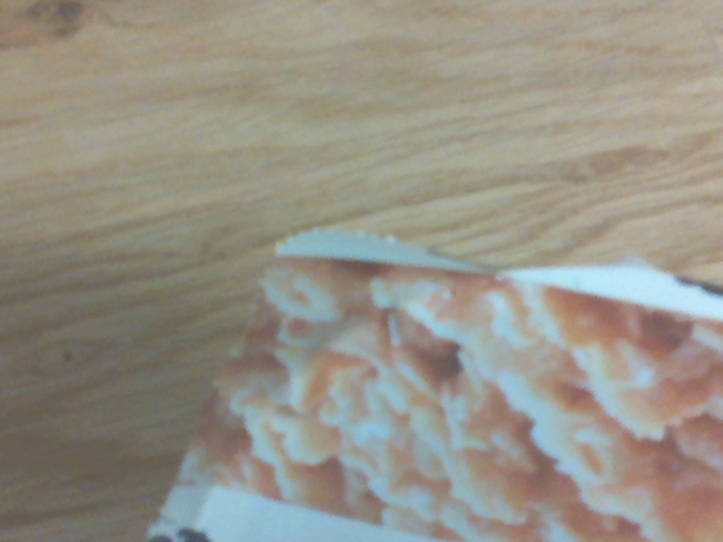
**Question:** Depth to the spot at <16, 31>, please. Measure in centimetres. No need to be exact.
**Answer:** 25

**Question:** Say the depth of the spot at <411, 81>. Measure in centimetres. No need to be exact.
**Answer:** 25

**Question:** camera to the spot at <338, 25> distance pls
Measure in centimetres. No need to be exact.
**Answer:** 26

